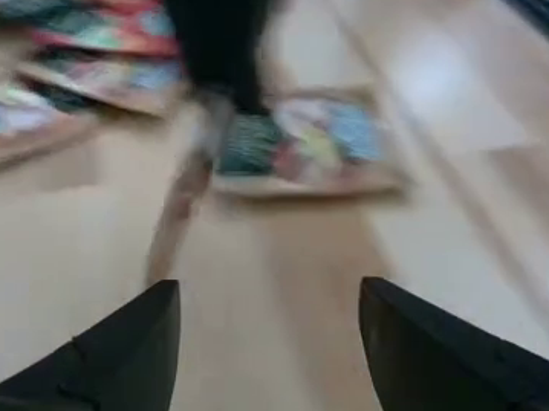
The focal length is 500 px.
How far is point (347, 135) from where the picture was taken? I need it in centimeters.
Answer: 20.1
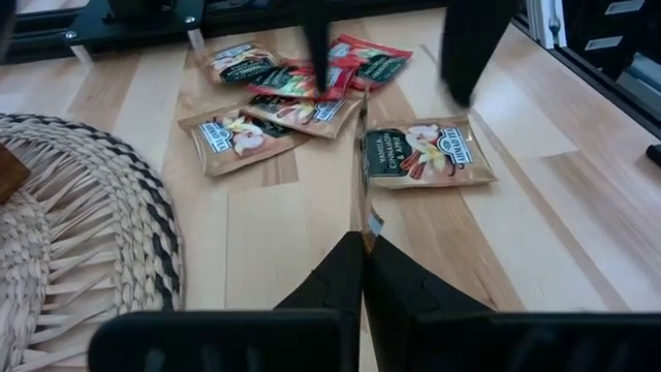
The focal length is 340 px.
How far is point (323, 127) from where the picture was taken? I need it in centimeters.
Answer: 23.0
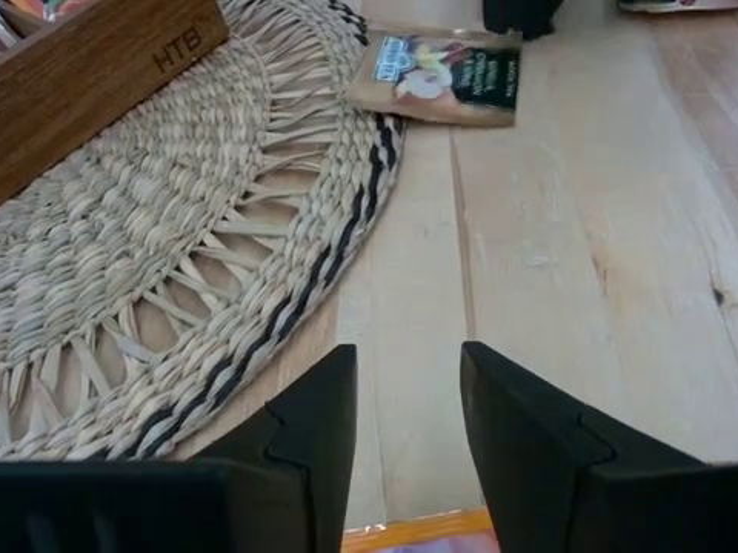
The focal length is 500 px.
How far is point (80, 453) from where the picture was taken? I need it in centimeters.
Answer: 15.4
